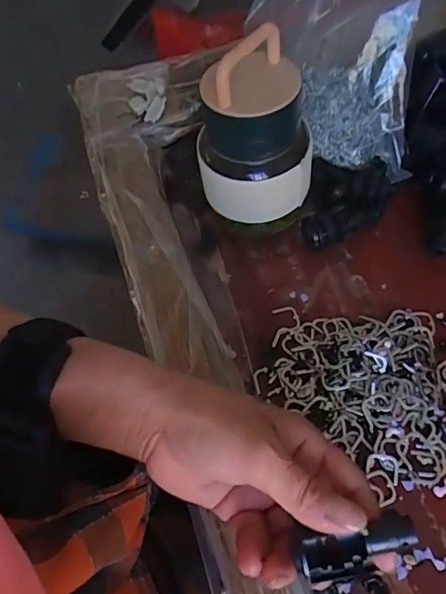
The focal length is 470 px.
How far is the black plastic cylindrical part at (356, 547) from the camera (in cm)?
20.4
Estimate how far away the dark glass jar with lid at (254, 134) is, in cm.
31.0
